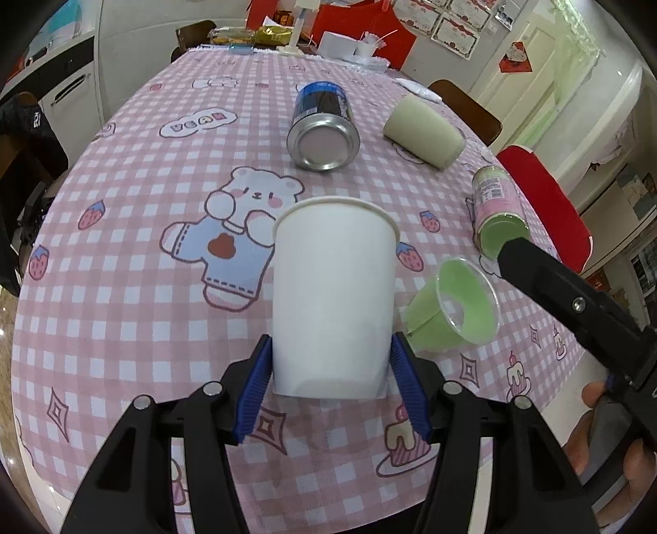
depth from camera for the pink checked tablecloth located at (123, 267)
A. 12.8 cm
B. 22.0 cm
A
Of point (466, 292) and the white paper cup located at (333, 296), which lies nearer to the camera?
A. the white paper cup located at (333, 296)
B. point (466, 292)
A
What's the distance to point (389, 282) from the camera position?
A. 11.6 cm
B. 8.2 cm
A
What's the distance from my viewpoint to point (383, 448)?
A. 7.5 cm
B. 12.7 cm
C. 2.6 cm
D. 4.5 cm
B
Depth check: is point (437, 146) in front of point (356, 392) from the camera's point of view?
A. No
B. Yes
A
